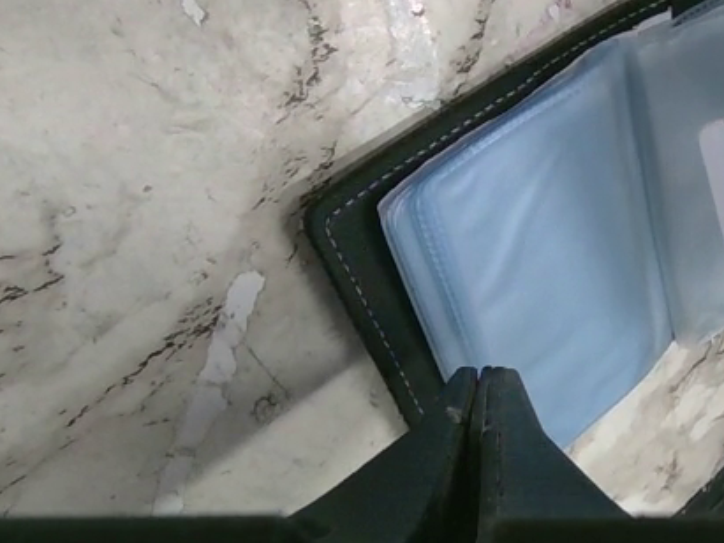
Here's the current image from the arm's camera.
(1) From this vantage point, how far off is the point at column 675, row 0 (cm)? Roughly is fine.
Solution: Around 17 cm.
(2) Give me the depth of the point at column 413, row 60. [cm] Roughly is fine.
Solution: I'd say 15 cm.
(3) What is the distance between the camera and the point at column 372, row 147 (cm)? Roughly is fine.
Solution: Roughly 15 cm.
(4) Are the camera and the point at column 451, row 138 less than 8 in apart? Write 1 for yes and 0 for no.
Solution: 1
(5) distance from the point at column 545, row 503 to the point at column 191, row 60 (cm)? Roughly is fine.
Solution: I get 9 cm.
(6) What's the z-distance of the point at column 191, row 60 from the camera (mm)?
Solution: 128 mm.
